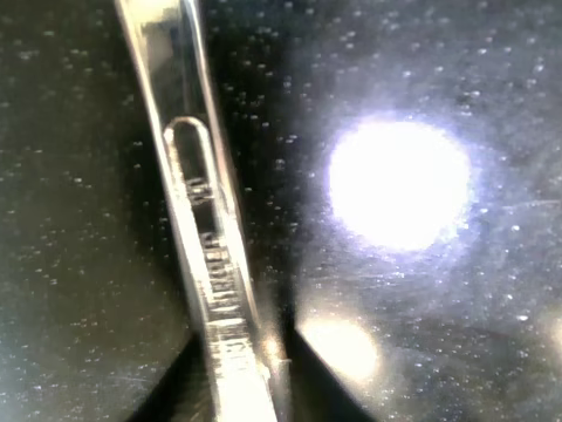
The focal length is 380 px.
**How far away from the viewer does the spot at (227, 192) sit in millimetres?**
80 millimeters

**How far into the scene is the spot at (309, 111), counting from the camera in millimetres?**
77 millimeters

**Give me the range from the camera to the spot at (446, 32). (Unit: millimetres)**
74 millimeters

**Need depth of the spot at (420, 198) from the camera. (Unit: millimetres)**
85 millimeters

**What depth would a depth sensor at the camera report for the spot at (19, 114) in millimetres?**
71 millimeters

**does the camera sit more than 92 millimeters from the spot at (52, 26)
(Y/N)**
N

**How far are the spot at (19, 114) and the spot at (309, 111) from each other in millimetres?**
59 millimeters

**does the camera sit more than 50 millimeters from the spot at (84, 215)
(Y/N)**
Y

